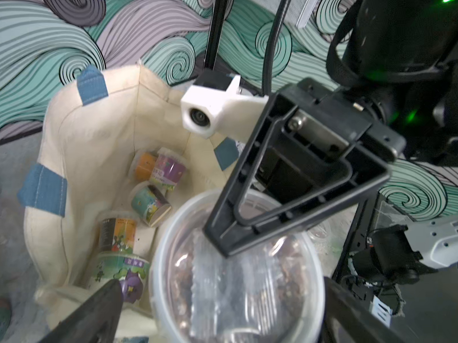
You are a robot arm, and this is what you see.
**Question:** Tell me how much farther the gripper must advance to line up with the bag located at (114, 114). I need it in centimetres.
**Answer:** 24.6 centimetres forward.

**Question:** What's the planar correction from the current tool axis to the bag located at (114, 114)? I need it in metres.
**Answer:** It's 0.163 metres left and 0.030 metres up.

